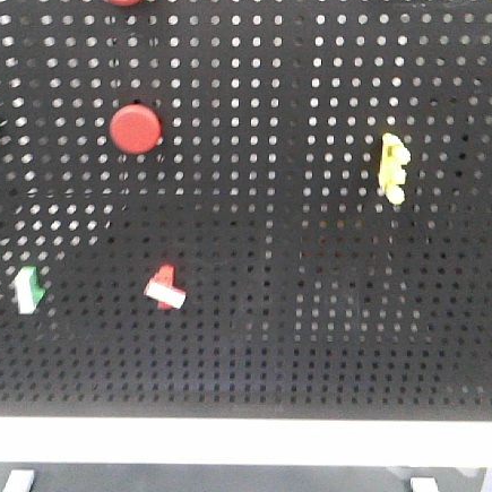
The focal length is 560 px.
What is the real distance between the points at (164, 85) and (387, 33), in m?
0.176
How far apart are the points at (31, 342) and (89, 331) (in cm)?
6.6
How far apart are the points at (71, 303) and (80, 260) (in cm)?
5.0
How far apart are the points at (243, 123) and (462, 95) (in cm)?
17.6
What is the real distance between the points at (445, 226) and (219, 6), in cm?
27.4
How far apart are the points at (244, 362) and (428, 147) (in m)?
0.272
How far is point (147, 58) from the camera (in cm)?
43.2
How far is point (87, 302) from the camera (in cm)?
53.4
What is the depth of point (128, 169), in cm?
47.2
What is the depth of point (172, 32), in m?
0.424
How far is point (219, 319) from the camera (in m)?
0.541
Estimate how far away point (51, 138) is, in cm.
46.1
